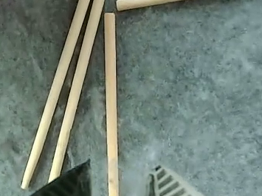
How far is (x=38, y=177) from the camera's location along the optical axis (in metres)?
0.191

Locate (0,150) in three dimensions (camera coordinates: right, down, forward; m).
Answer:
(-0.077, 0.031, 0.192)

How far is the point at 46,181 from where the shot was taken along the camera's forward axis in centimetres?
19.0

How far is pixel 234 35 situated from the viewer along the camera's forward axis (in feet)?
0.573

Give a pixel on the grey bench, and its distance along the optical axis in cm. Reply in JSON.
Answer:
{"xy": [248, 136], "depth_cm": 17.7}

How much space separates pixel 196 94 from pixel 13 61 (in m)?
0.103

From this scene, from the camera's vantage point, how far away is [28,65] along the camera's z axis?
186 mm

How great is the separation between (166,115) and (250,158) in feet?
0.159

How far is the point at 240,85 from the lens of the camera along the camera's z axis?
0.175 meters

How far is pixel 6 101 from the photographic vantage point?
0.189 metres

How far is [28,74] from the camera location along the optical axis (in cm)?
18.7

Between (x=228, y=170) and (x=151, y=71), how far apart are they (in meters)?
0.067

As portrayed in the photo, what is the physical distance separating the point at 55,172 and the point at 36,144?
1.9 centimetres

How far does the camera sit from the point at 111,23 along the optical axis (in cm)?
17.8

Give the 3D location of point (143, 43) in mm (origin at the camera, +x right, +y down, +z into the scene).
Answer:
(6, -29, 179)

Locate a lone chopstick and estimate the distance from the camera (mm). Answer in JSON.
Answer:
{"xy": [109, 107], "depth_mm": 180}
